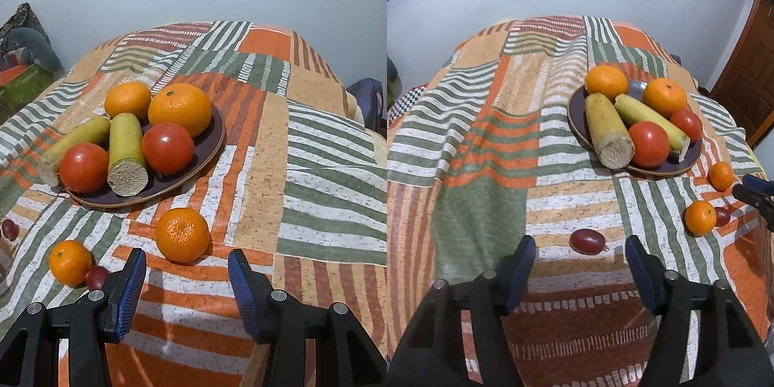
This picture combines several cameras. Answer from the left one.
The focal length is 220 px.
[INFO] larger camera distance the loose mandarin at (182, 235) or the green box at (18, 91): The green box
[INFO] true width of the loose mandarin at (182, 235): 0.04 m
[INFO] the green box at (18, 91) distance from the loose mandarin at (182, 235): 1.59 m
